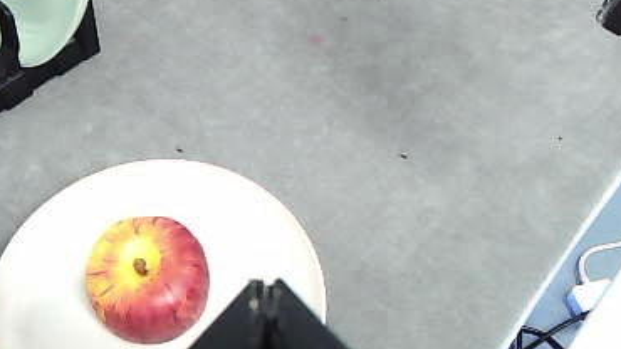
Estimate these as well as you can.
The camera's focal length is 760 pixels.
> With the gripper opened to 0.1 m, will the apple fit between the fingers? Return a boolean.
True
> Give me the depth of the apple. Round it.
0.46 m
